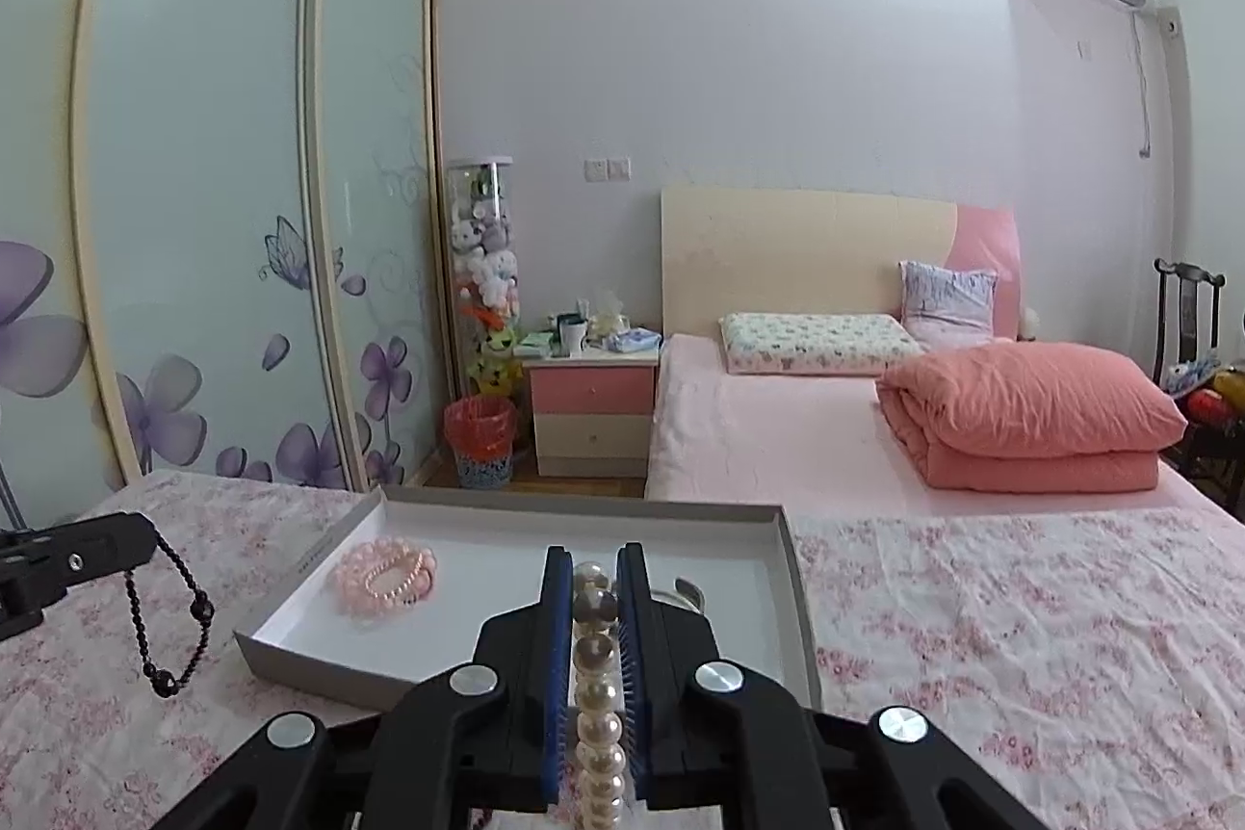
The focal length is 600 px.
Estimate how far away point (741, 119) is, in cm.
200.0
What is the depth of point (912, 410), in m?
1.30
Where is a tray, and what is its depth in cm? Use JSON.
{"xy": [298, 638], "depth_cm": 33.4}
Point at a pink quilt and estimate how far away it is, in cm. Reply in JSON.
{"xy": [1058, 647], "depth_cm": 27.2}
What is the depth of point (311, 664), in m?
0.28
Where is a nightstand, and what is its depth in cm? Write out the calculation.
Location: (593, 403)
Endpoints: (588, 475), (590, 347)
Span in pixels = √((590 - 588)² + (475 - 347)²) = 128 px
Real span ≈ 46.6 cm
Distance = focal length × real span / span in pixels = 600 × 46.6 / 128 = 218.4 cm
